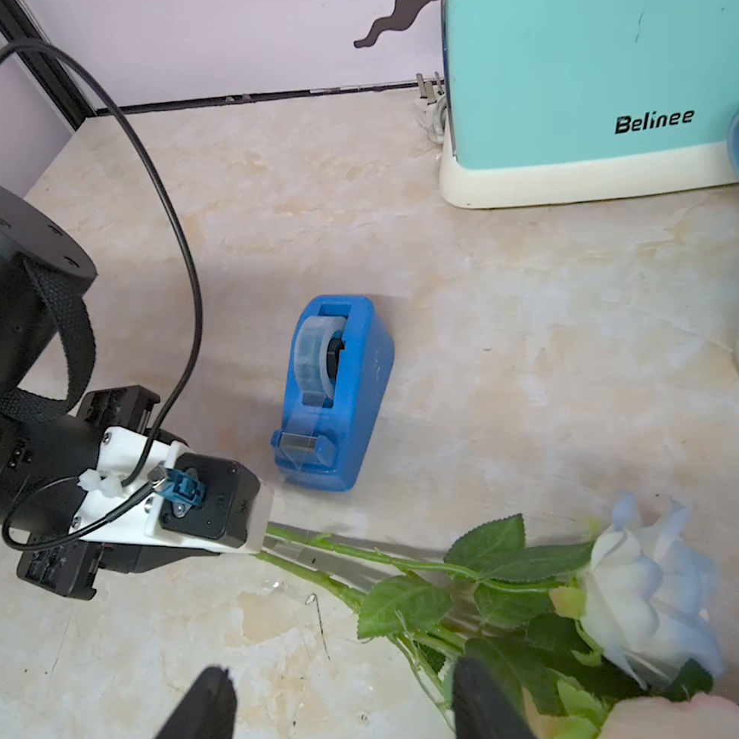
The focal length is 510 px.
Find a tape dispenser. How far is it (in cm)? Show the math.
Pixel: (341, 358)
Edge pixels: (313, 487), (354, 296)
Size in the image = sqrt((354 - 313)^2 + (487 - 296)^2) = 195 px
Actual size: about 12.3 cm
Distance from the camera = focal length * actual size / size in the image = 510 * 12.3 / 195 = 32.2 cm
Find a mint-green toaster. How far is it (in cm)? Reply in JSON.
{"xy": [603, 65], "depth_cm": 30.3}
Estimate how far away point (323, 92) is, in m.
0.608
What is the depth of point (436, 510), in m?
0.310
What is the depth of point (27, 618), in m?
0.363
